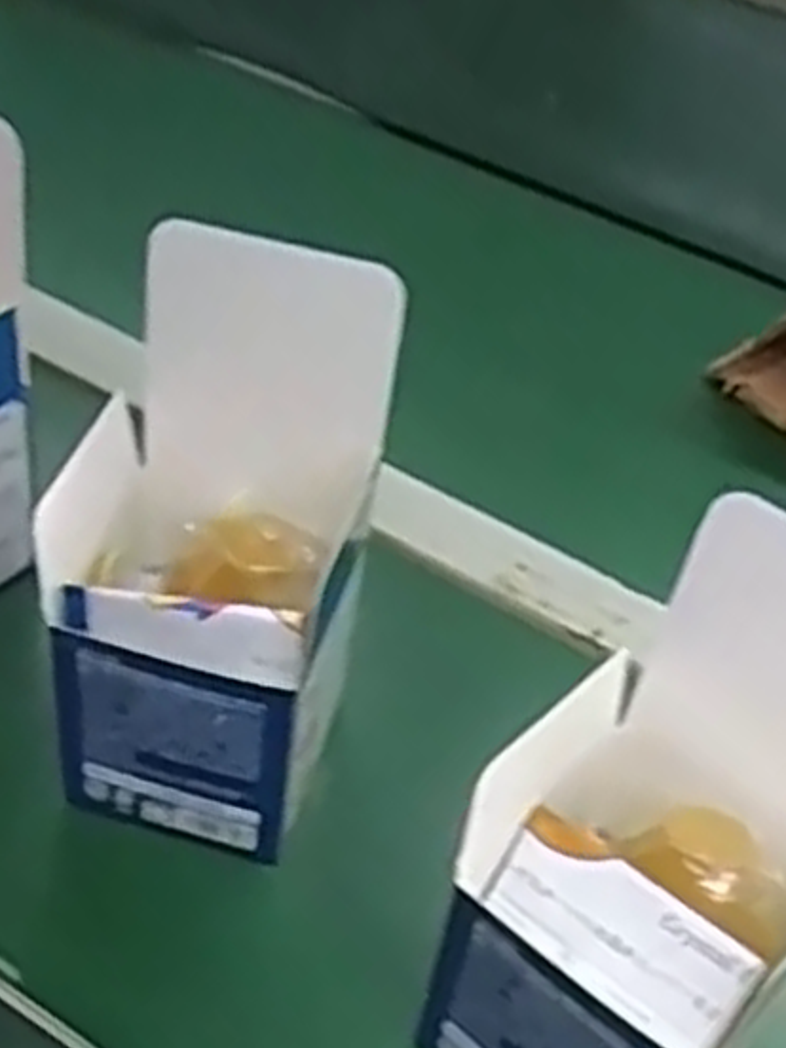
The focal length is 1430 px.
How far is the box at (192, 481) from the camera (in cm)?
46.9
